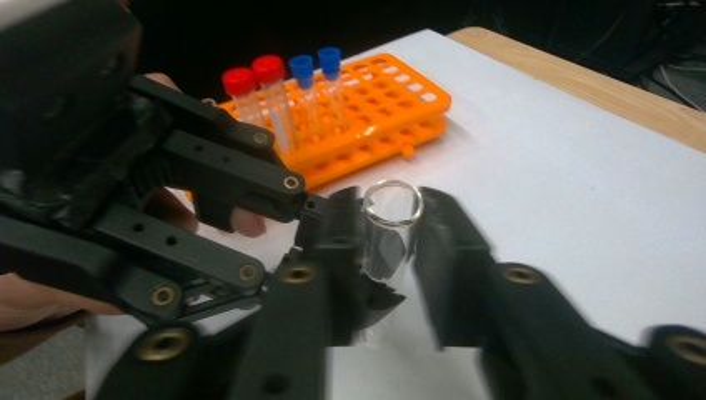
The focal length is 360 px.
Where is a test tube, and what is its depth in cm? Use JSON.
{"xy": [268, 65], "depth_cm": 24.5}
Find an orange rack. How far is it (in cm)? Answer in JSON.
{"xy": [395, 104], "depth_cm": 33.0}
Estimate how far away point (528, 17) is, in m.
1.353
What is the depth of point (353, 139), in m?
0.302
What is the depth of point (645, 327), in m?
0.217
